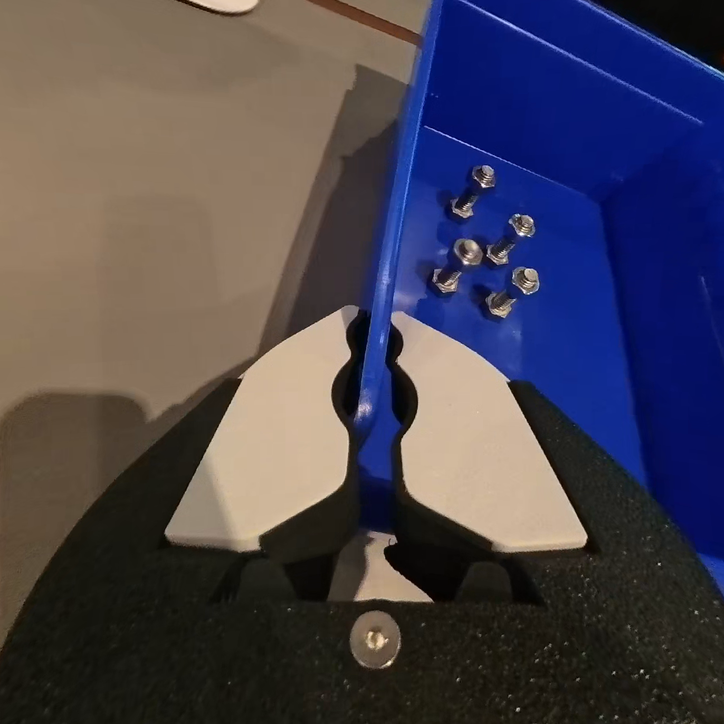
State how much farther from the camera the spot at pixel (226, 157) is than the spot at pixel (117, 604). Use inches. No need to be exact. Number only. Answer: 7
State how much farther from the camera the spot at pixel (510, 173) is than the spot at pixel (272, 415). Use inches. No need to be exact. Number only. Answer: 9
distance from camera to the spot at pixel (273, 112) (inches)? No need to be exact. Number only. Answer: 10
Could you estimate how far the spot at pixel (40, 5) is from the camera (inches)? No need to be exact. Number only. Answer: 10
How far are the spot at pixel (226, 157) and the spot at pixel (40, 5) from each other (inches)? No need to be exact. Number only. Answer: 5
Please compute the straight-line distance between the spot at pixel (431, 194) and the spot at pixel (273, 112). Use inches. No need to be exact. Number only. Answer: 4
